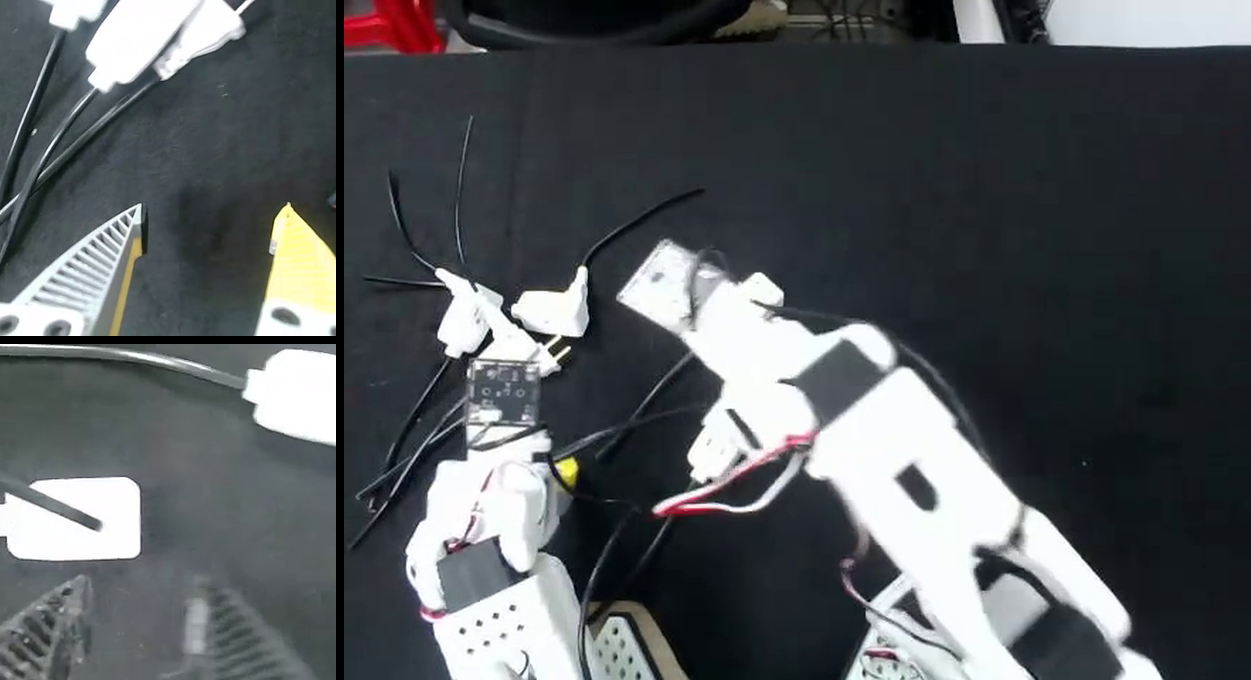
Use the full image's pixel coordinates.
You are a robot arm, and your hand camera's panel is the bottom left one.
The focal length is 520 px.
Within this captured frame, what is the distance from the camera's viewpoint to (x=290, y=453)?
22.4cm

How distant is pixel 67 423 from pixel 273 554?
0.103 meters

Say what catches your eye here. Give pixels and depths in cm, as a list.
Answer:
- white plug [63,540]: 18.7 cm

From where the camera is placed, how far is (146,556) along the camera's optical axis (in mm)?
219

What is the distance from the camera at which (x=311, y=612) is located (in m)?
0.232

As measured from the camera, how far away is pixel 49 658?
9.9 centimetres

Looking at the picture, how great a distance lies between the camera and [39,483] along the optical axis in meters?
0.199

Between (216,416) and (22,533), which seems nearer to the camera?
(22,533)

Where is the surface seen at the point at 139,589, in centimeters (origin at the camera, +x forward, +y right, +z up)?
(21.9, -1.2, -3.3)

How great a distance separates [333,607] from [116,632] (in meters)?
0.096

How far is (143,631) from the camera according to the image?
0.221 m

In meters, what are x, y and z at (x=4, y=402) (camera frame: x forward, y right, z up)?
(0.204, -0.065, 0.044)

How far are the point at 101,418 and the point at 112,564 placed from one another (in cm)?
6.1

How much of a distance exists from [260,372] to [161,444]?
0.049 meters

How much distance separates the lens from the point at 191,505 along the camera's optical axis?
0.220m

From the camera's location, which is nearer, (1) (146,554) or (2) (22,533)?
(2) (22,533)

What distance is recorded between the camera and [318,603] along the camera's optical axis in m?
0.232
